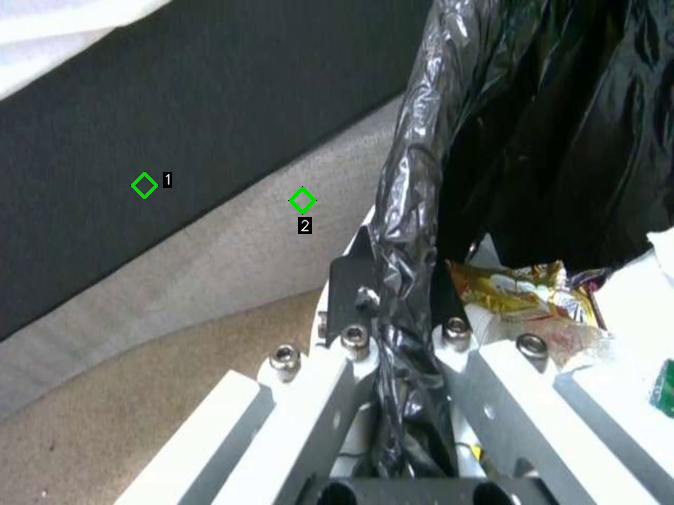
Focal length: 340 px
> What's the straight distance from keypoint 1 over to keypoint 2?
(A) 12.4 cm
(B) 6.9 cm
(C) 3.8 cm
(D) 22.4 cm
(A)
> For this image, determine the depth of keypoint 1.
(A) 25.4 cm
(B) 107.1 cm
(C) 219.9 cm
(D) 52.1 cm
(A)
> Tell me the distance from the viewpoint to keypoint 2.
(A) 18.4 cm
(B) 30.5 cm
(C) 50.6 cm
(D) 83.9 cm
(B)
